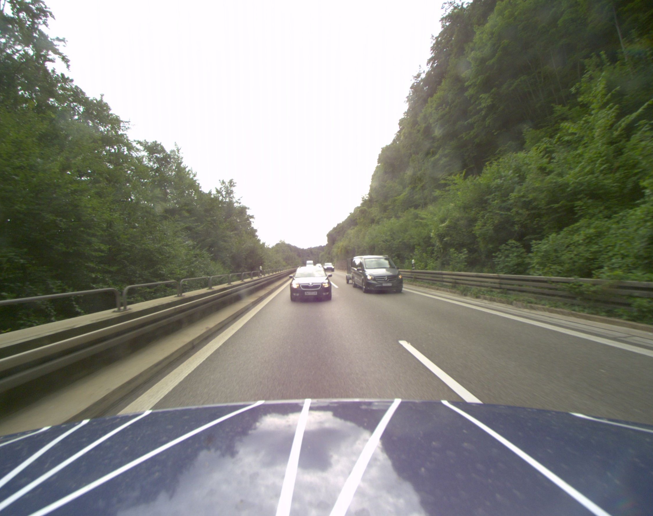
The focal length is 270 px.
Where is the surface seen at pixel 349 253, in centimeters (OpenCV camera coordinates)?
(375, -66, 4701)

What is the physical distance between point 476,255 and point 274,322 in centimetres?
1135

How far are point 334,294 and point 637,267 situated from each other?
10.2m

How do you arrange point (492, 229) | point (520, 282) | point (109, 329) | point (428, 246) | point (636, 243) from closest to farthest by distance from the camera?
point (109, 329), point (636, 243), point (520, 282), point (492, 229), point (428, 246)

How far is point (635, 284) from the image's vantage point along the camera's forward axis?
6.13m

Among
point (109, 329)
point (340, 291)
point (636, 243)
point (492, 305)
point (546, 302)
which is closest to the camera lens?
point (109, 329)

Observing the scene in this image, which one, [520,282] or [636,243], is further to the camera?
[520,282]

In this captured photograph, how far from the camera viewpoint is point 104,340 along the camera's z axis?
342 centimetres

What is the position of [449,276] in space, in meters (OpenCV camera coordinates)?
(5.79, 0.93, 13.08)

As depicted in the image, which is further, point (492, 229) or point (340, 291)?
point (340, 291)

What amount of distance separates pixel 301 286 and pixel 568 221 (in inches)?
407

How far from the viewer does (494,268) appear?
499 inches

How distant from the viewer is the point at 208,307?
7.23 metres

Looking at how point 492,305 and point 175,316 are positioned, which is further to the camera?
point 492,305

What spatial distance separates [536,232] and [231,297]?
12.5m

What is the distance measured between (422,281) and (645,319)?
34.8ft

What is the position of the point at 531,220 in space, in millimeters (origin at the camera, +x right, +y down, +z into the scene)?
(7866, -1415, 10965)

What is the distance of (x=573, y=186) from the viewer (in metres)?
9.33

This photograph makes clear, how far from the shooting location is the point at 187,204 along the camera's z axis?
1297 inches

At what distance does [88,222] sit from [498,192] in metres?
17.1

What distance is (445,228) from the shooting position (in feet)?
50.8

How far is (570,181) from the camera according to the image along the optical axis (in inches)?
369

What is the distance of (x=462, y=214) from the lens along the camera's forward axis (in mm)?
14273
